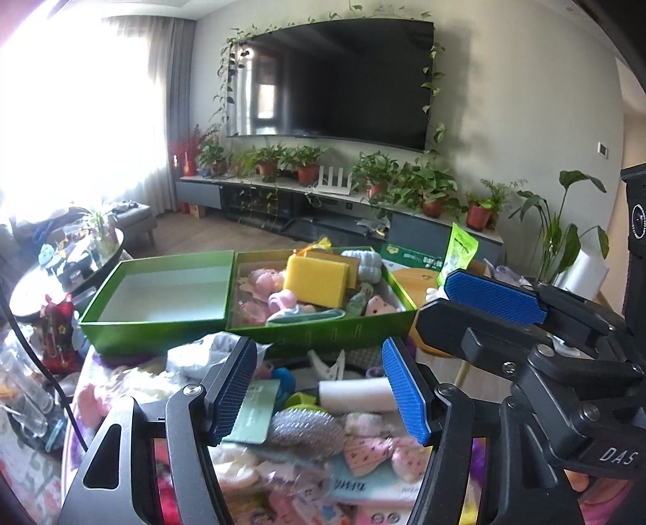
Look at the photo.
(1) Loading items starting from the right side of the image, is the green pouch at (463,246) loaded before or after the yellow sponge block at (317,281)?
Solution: before
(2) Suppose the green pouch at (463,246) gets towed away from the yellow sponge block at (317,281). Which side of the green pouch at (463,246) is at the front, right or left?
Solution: right
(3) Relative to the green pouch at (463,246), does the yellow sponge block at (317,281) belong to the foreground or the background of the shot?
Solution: the foreground
